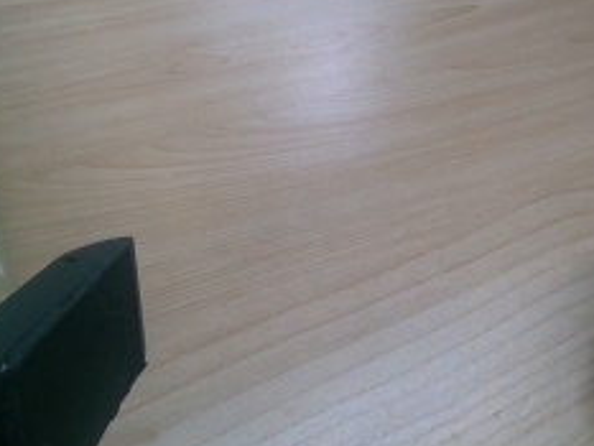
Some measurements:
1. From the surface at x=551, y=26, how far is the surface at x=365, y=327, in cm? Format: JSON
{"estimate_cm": 25.7}
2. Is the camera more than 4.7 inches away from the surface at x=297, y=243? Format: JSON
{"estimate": true}
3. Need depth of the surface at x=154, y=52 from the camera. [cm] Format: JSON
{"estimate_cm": 30.0}
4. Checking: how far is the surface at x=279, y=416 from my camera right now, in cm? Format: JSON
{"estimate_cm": 18.1}
